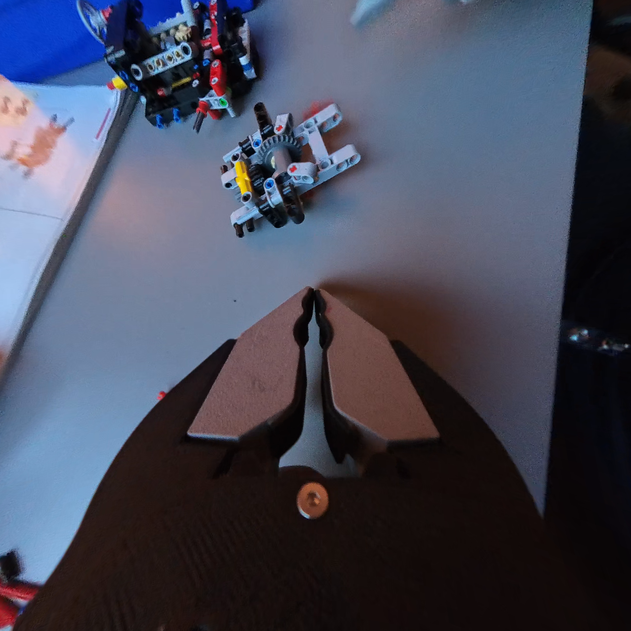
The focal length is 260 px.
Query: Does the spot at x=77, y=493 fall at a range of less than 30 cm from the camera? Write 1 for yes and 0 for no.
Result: 1
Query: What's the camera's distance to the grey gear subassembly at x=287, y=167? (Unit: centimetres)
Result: Estimated at 15.2 cm.
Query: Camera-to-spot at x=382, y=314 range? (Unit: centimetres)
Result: Looks like 14.6 cm.
